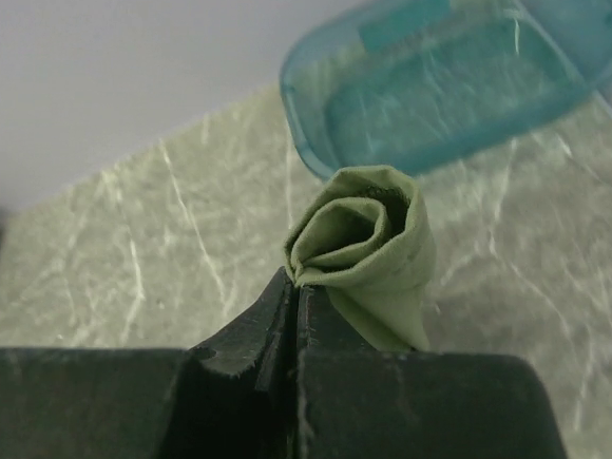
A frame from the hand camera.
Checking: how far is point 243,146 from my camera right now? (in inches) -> 24.8 in.
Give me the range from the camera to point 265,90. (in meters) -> 0.660 m.
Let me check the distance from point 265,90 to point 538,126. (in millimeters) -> 397 mm.
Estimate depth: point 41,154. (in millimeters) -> 677 mm.
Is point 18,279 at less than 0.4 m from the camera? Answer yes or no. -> No.
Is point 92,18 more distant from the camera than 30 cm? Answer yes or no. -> Yes.
